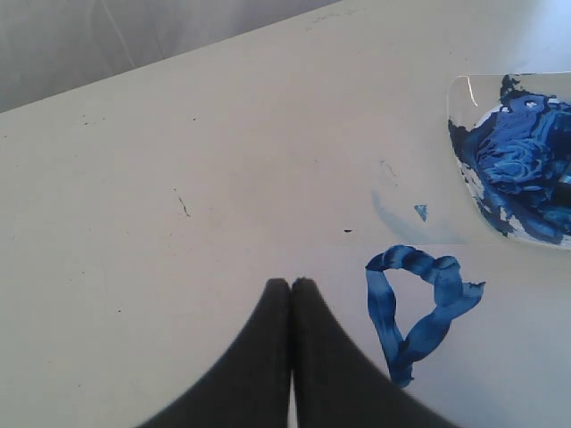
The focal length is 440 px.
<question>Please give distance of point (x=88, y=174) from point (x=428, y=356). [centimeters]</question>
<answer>40.1 centimeters</answer>
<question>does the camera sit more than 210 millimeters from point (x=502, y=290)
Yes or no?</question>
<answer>Yes</answer>
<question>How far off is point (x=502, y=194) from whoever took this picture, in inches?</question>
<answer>16.9 inches</answer>
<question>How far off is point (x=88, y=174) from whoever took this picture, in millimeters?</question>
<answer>505 millimeters</answer>
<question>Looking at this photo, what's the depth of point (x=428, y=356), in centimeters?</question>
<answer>34.9 centimeters</answer>
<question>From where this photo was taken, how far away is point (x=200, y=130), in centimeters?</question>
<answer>54.3 centimeters</answer>
